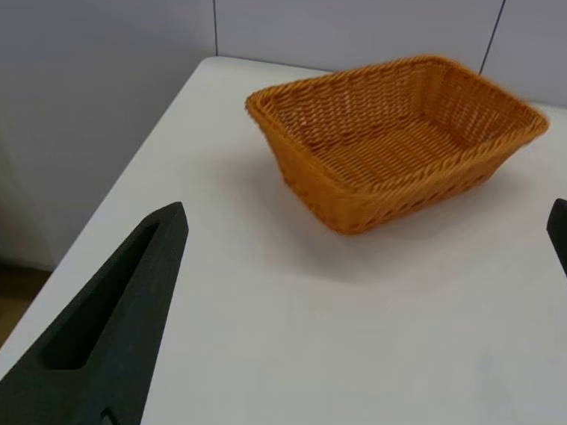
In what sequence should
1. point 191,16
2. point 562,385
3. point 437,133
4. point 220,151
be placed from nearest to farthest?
point 562,385 < point 220,151 < point 437,133 < point 191,16

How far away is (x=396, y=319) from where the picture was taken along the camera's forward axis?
405 mm

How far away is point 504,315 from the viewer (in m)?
0.41

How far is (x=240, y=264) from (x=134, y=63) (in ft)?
1.65

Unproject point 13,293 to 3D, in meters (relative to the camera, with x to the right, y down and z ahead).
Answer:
(-0.654, 0.201, 1.245)

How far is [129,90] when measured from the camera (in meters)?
0.85

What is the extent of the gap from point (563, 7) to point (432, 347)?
0.54m

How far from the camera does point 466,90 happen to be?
0.58 metres

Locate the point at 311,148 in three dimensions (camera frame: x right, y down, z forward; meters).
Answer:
(0.034, -0.074, 0.567)

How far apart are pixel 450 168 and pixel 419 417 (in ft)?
0.73

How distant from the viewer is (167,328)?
0.39 m

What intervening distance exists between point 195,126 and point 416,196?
30.0cm

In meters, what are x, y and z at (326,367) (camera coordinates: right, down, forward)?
(0.034, 0.121, 0.368)

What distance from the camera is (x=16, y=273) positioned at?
4.226 ft

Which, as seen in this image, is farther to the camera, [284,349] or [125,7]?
[125,7]

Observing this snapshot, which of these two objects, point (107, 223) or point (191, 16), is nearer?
point (107, 223)

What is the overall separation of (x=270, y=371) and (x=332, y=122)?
0.31 m

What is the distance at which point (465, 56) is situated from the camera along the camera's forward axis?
70.8 centimetres

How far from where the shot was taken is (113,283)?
95 mm

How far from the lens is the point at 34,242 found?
1171 millimetres

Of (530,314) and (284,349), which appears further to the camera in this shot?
(530,314)

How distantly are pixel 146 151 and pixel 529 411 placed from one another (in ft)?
1.53

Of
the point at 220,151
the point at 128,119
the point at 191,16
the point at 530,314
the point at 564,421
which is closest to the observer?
the point at 564,421
